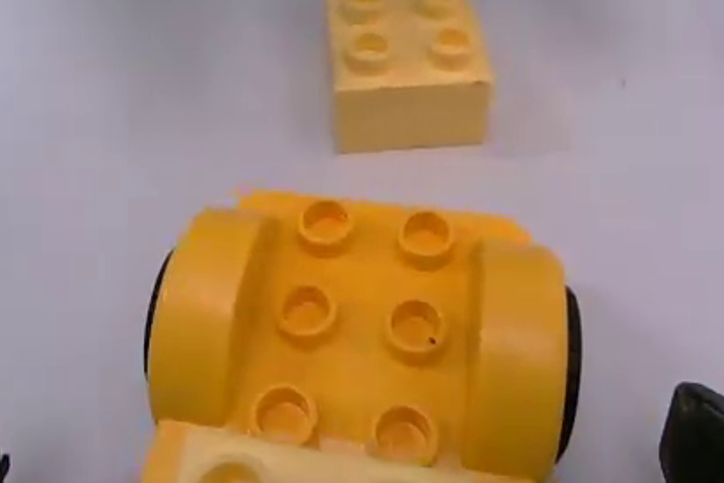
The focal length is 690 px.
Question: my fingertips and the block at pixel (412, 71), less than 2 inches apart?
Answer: No.

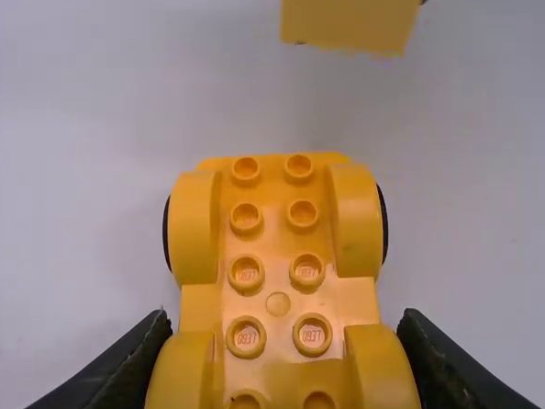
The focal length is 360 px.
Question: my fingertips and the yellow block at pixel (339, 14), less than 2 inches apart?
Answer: No.

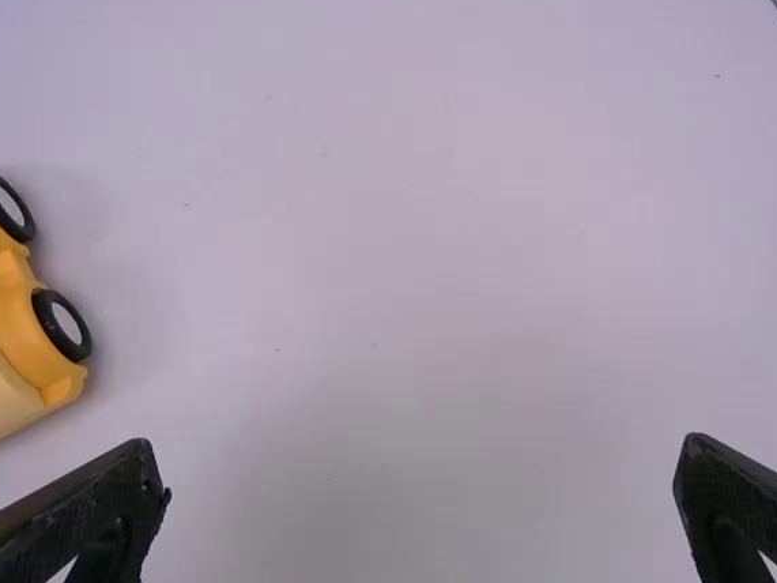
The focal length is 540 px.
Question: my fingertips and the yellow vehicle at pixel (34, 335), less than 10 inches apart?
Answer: Yes.

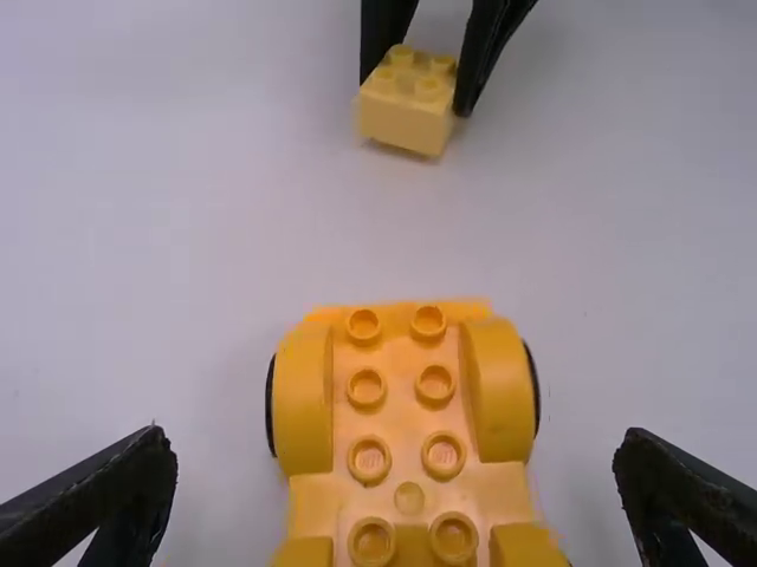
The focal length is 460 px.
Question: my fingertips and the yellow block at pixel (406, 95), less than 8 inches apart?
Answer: Yes.

